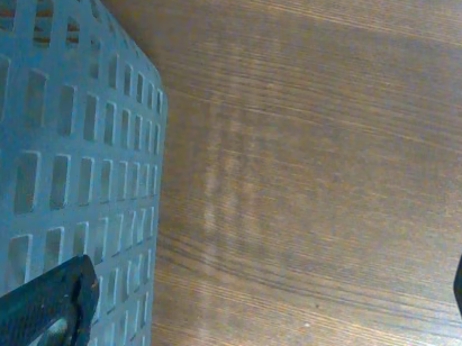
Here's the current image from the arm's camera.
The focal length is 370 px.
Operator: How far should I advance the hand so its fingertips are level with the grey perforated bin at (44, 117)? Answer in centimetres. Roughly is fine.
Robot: Roughly 8 centimetres.
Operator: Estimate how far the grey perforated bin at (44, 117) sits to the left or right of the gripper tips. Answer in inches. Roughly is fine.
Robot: About 4 inches left.
